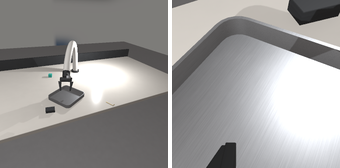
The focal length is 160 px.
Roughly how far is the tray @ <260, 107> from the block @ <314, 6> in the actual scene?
Approx. 6.5 in
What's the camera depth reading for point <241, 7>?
Approx. 10.2 in
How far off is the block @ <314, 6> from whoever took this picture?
Approx. 8.8 in
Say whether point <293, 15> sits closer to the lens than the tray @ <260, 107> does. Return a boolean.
False
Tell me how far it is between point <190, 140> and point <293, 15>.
Approx. 8.7 in
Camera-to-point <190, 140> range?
Approx. 5.6 in
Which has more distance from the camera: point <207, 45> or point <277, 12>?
Point <277, 12>
